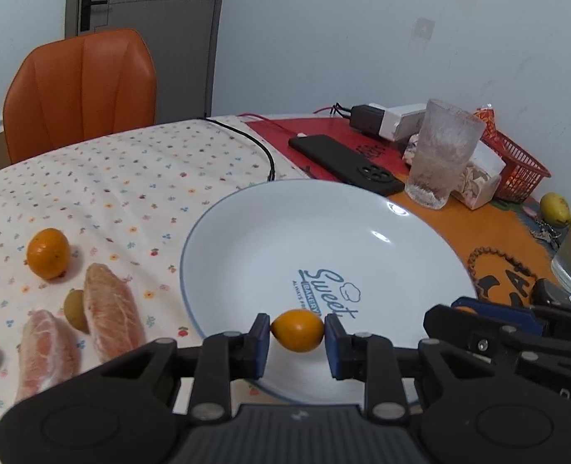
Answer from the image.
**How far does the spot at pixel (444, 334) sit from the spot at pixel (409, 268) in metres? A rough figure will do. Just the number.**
0.11

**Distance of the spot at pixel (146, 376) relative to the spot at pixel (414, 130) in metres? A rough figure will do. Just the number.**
0.58

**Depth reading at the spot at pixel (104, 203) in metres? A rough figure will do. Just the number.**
0.28

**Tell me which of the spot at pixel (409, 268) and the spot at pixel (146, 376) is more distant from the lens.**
spot at pixel (409, 268)

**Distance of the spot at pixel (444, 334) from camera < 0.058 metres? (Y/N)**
N

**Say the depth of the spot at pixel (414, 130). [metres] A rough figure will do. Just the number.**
0.53

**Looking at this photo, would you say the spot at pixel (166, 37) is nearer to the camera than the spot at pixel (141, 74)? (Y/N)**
N

